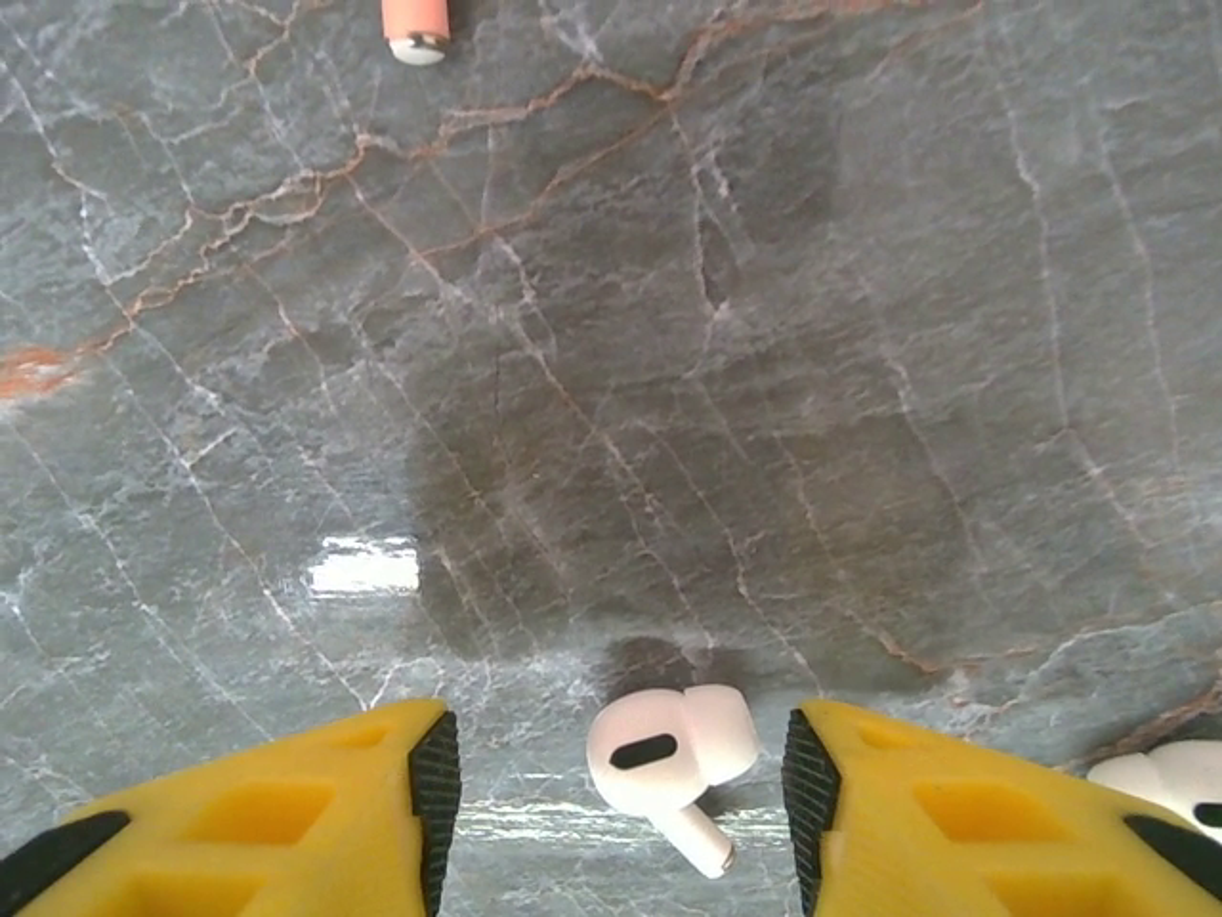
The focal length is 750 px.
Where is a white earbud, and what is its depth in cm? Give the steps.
Position in the image: (665, 749)
Edge pixels: (587, 750), (722, 783)
Span in the image = sqrt((722 - 587)^2 + (783 - 750)^2) = 139 px
Real span: about 1.8 cm
Distance from the camera = focal length * real span / span in the image = 750 * 1.8 / 139 = 9.7 cm
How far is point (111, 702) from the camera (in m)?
0.114
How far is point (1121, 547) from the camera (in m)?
0.090
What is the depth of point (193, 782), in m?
0.069
